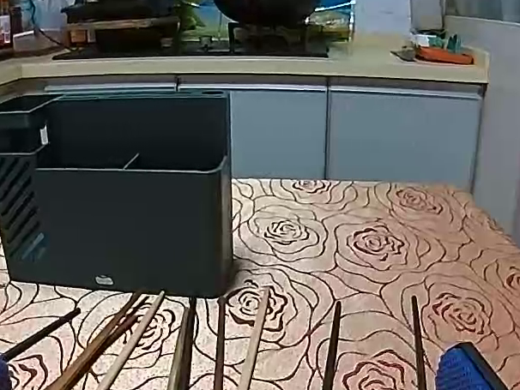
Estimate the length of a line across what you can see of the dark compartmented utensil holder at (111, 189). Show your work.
Real span ≈ 16.7 cm
Edge pixels: (105, 94), (107, 286)
Span in the image = √((107 − 105)² + (286 − 94)²) = 192 px
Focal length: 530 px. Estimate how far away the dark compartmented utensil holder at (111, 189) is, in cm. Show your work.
Depth = focal length × real span ÷ span in the image = 530 × 16.7 ÷ 192 = 46.1 cm
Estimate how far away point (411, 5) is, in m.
1.55
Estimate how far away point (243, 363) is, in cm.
36.4
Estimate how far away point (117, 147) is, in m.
0.45
